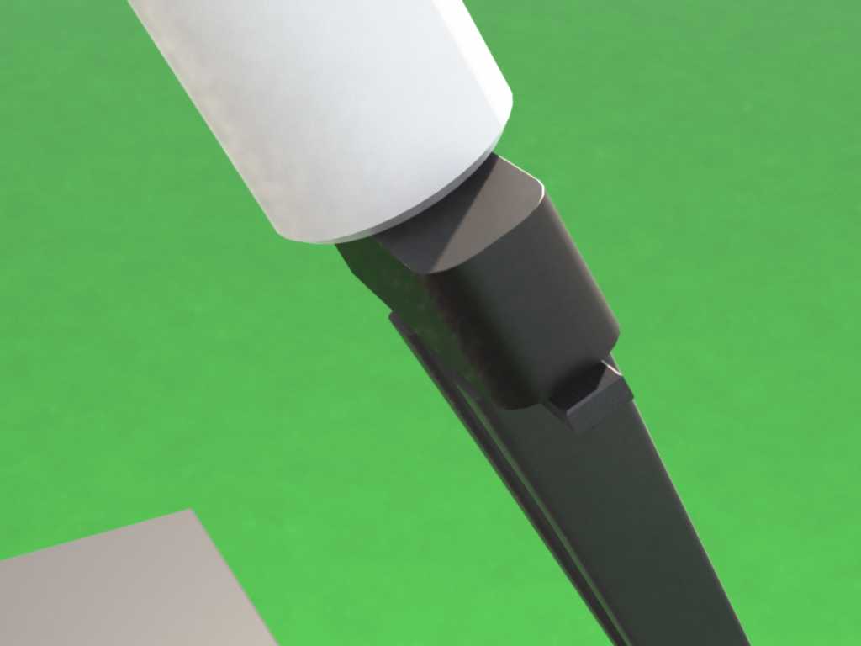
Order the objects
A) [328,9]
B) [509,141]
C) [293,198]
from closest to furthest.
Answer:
[328,9], [293,198], [509,141]

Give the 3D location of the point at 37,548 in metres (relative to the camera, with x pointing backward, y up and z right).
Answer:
(-2.168, -0.269, -0.469)

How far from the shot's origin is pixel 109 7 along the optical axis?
11.982 feet

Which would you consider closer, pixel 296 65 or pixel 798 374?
pixel 296 65

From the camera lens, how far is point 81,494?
2.261 metres

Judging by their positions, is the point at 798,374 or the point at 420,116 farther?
the point at 798,374

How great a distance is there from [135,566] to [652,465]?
618 millimetres

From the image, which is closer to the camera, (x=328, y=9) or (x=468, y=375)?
(x=328, y=9)

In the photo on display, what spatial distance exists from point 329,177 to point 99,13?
3.415 meters

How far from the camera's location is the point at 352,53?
0.307m

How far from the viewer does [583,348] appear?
31.6cm

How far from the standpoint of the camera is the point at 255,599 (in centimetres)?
209.5

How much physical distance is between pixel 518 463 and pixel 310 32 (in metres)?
0.096

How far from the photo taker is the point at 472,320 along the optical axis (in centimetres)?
30.9

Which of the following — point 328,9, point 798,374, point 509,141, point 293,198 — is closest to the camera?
point 328,9

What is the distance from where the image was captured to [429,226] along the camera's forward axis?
1.048ft

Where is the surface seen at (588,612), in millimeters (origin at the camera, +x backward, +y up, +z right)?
(-2087, -333, 182)

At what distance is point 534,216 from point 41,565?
2.246 ft

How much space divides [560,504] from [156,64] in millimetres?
3145

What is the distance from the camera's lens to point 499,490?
2284 mm

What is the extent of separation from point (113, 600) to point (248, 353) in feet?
5.374

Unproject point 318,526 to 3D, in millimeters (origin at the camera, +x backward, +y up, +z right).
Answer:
(-2214, -249, -137)

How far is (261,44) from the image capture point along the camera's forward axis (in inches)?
12.00
